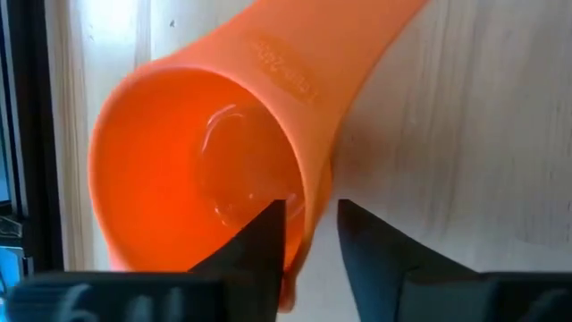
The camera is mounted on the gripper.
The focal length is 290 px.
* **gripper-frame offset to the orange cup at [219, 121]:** left by 1.6 inches, then up by 1.1 inches, then forward by 1.3 inches
